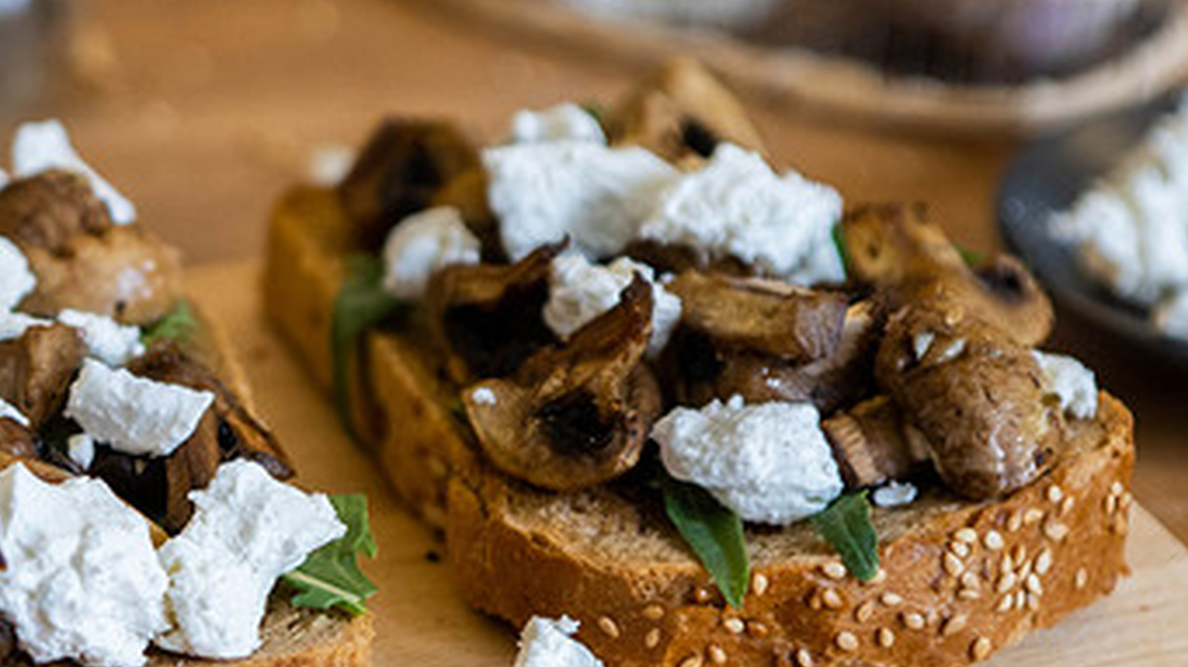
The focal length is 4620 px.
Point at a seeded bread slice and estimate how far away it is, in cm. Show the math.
Location: (654, 571)
Opposite edges: (279, 335), (1106, 592)
Size in the image = sqrt((1106 - 279)**2 + (592 - 335)**2) = 866 px
Physical size ~ 12.9 cm
Depth = focal length * physical size / size in the image = 4620 * 12.9 / 866 = 68.8 cm
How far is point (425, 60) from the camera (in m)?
0.919
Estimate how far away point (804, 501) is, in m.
0.687
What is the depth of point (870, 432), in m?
0.696
